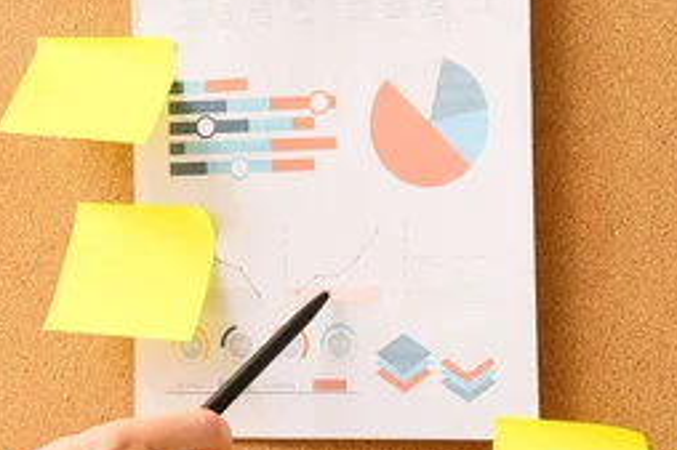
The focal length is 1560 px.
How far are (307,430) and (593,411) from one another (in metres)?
0.14

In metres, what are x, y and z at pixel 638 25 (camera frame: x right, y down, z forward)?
(0.14, -0.09, 0.74)

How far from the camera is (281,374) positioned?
775 millimetres

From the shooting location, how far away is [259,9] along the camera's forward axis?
778 millimetres

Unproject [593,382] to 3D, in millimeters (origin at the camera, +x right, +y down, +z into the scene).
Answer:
(120, 74, 741)

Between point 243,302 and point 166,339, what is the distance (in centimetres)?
4

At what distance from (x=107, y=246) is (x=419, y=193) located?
16 cm

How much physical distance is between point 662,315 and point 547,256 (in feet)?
0.20

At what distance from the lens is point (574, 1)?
75 centimetres

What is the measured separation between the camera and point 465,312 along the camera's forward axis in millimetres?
748

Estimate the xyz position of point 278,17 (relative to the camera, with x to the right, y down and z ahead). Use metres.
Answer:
(-0.03, -0.10, 0.78)

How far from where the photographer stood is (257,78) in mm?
778

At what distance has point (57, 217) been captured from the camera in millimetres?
809

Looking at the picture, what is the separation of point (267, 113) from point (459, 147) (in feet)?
0.32

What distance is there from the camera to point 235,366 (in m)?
0.78

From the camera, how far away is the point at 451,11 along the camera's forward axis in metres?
0.75

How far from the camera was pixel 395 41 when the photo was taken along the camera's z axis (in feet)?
2.49

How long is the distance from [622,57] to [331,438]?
0.23 m
